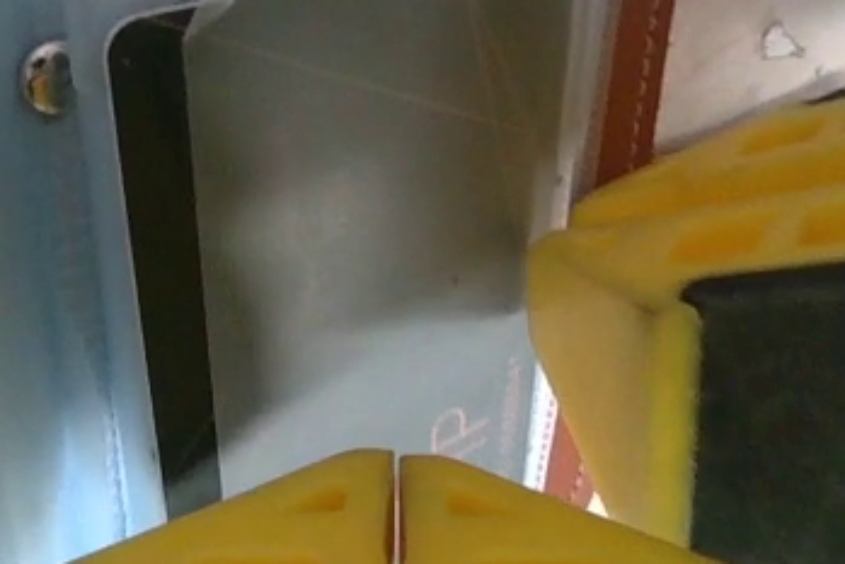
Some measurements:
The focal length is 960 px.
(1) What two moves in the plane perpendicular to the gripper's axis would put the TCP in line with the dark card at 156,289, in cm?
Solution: left by 2.3 centimeters, up by 2.1 centimeters
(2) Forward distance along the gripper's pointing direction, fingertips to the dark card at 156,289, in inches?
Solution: about 0.2 inches
